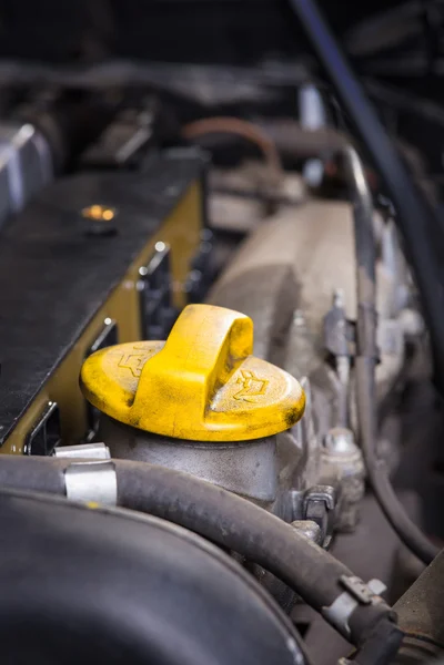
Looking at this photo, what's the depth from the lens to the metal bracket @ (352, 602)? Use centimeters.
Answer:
39.6 cm
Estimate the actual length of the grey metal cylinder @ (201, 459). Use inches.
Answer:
2.2 in
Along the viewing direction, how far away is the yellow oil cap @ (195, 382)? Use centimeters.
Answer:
43.3 cm
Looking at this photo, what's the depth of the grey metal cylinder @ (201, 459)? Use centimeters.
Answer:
44.5 cm
